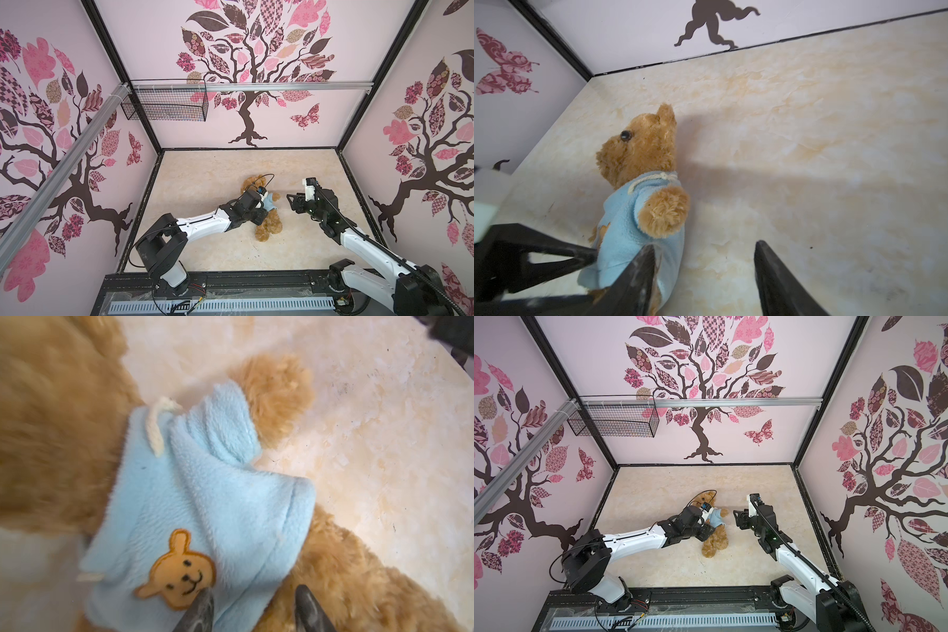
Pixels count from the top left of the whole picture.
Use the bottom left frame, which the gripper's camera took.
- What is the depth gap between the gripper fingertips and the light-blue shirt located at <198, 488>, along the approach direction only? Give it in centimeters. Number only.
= 2.0
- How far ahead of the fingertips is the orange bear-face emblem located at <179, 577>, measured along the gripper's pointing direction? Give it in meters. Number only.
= 0.005
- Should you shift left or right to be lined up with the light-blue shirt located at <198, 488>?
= left
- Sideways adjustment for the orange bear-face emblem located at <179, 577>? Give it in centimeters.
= 3.4 to the left
